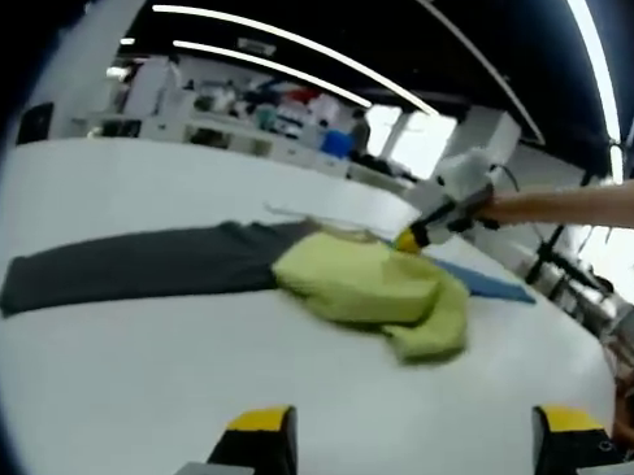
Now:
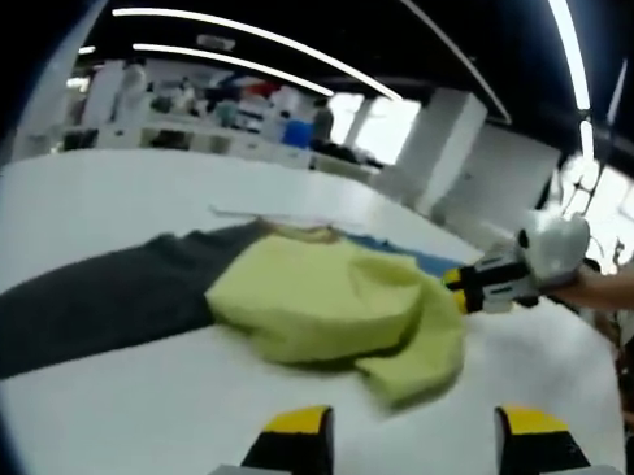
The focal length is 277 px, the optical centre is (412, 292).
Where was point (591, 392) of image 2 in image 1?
[585, 390]
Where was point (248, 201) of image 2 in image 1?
[297, 203]
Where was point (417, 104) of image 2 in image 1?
[453, 120]
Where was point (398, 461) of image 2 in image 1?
[406, 395]
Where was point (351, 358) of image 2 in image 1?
[380, 324]
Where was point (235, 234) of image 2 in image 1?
[288, 228]
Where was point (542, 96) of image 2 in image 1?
[574, 118]
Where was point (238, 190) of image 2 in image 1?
[287, 192]
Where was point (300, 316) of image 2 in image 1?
[346, 287]
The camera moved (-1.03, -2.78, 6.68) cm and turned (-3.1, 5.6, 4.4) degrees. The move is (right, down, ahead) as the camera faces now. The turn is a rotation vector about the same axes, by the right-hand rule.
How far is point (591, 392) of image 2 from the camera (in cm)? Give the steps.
In image 1: (585, 390)
Lens distortion: too large to triangulate
Depth ~ 30.8 cm
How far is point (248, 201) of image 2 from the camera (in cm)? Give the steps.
In image 1: (297, 203)
Lens distortion: too large to triangulate
Depth ~ 38.9 cm
